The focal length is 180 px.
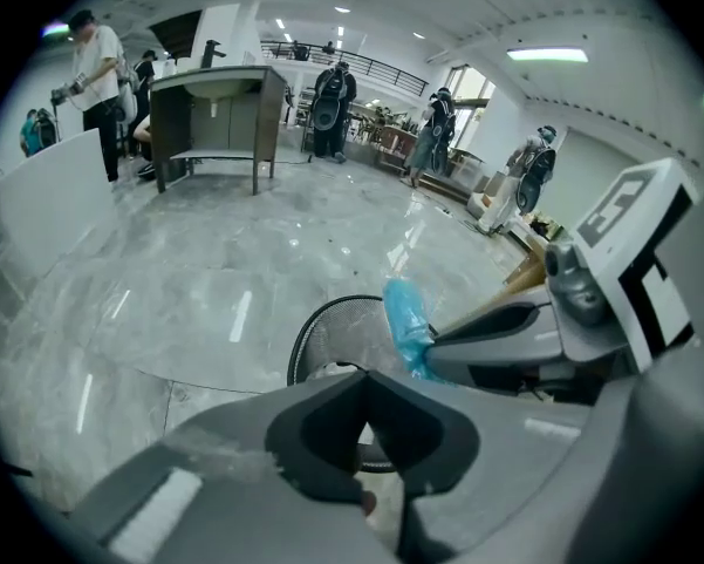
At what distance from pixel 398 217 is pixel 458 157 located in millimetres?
3973

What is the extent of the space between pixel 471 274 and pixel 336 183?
1.359 meters

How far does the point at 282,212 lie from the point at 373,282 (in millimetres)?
637

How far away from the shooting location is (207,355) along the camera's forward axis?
0.360 m

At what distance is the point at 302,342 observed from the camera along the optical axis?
201 mm

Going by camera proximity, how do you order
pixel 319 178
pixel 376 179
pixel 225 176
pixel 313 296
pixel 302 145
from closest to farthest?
1. pixel 313 296
2. pixel 225 176
3. pixel 319 178
4. pixel 376 179
5. pixel 302 145

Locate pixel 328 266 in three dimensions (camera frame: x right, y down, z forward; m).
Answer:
(-0.093, -0.060, 0.699)

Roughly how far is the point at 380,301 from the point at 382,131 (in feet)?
11.107

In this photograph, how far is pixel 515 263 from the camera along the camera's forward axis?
155.3 cm

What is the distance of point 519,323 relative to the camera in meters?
0.094

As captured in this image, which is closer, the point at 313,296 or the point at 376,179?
the point at 313,296

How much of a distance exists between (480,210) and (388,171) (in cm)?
168.6

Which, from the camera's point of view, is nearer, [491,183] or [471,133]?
[491,183]

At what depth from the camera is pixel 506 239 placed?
221.0cm

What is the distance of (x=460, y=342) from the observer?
0.107m

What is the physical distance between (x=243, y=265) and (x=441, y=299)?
820mm

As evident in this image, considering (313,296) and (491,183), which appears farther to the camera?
(491,183)

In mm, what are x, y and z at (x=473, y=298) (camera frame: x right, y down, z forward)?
(646, 88, 818)

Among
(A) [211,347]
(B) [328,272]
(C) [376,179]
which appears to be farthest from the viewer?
(C) [376,179]

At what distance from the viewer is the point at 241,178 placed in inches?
45.20

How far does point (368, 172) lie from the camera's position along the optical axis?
223.2cm

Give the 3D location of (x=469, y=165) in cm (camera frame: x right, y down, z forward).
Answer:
(260.3, -263.8, 307.7)

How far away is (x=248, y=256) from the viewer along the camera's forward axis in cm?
62.8
